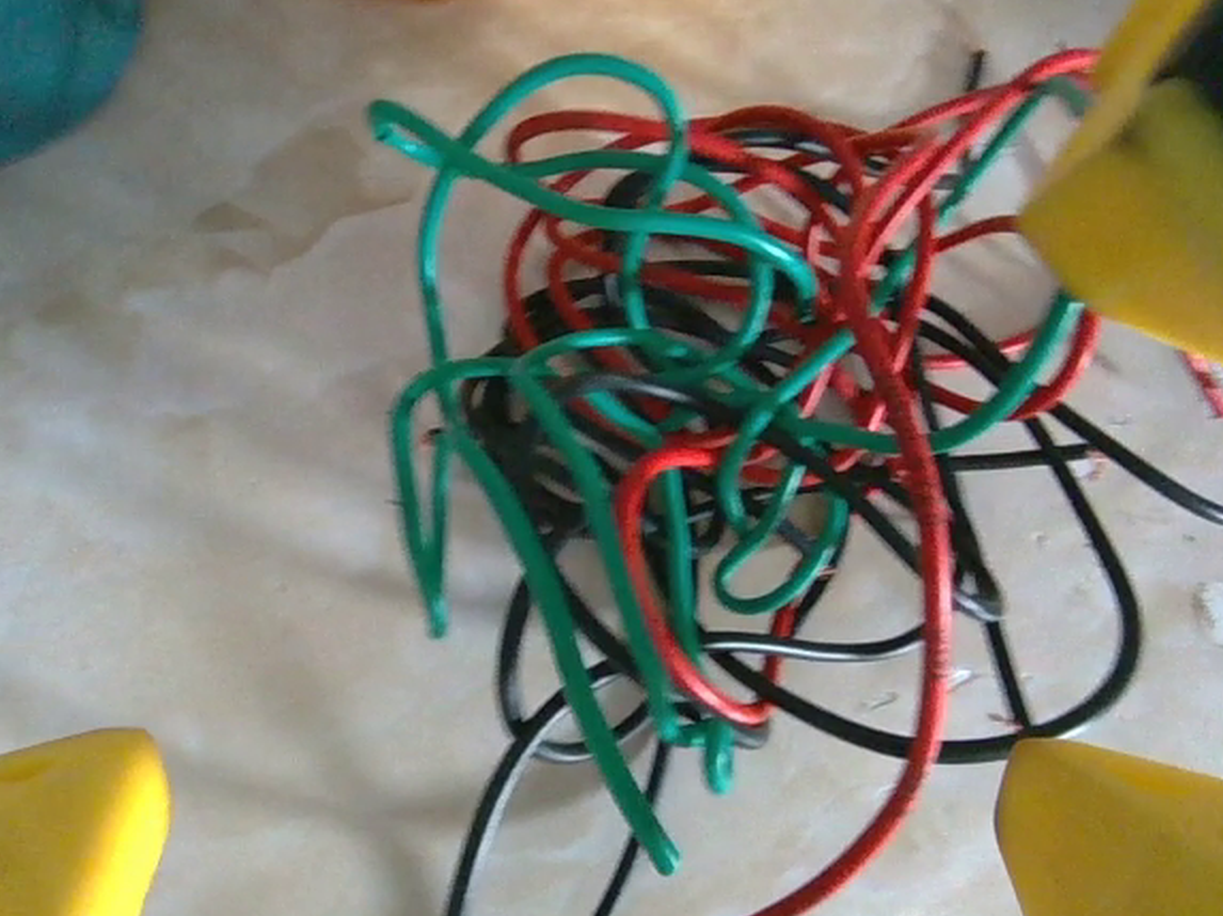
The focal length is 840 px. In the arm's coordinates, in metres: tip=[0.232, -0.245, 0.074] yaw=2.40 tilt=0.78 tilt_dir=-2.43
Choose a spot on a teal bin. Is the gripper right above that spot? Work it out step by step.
Teal bin: at (22, 39)
Going straight down, the gripper lands at: (540, 768)
Error right in the picture ~ -0.103 m
Error up in the picture ~ 0.128 m
Picture right, in the arm's axes = (cos(yaw), sin(yaw)) = (cos(2.40), sin(2.40)) = (-0.737, 0.675)
Picture up, in the arm's axes = (-sin(yaw), cos(yaw)) = (-0.675, -0.737)
Move = error right * picture right + error up * picture up = -0.103 * (-0.737, 0.675) + 0.128 * (-0.675, -0.737) = (-0.010, -0.164) m
Goal = tip + move = (0.232, -0.245) + (-0.010, -0.164) = (0.222, -0.409) m
Length of the move = sqrt((-0.010)**2 + (-0.164)**2) = 0.164 m
Lined up (within 0.02 m)? 0.164 >= 0.02, so no
